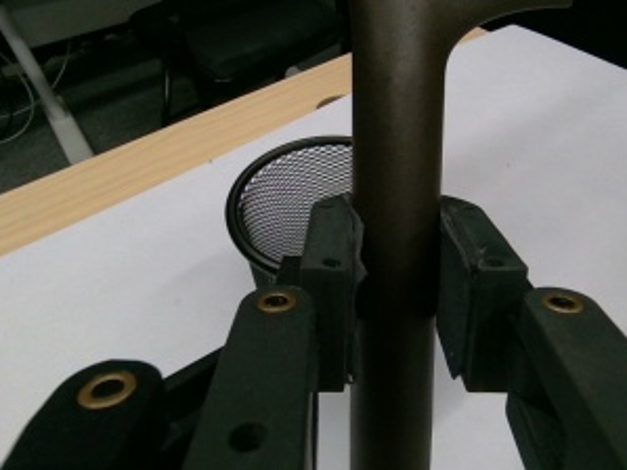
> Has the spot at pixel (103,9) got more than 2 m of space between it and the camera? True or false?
False.
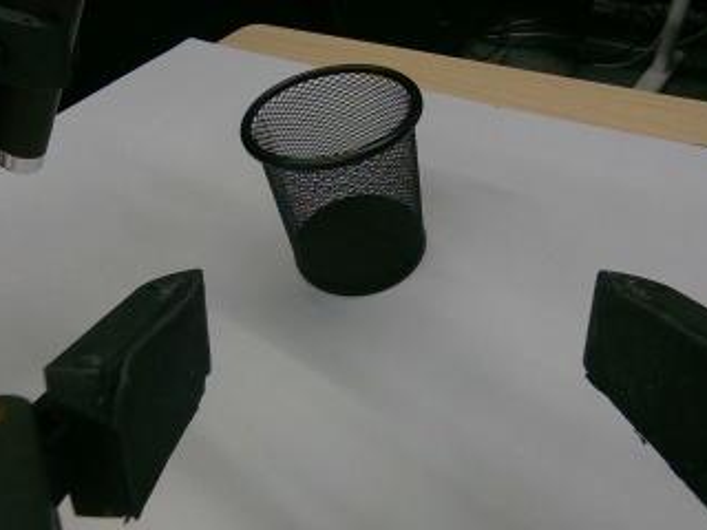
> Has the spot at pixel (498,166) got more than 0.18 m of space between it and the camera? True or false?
True.
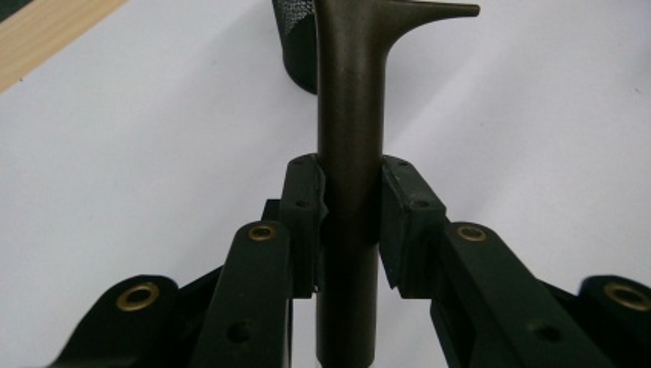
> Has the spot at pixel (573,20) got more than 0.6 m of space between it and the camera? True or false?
False.
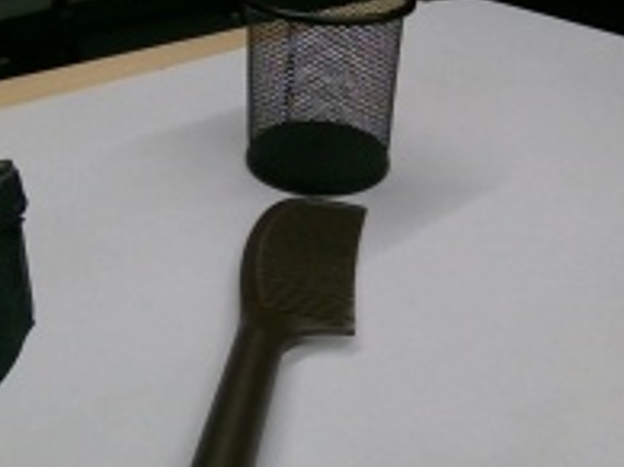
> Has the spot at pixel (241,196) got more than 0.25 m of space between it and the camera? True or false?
True.
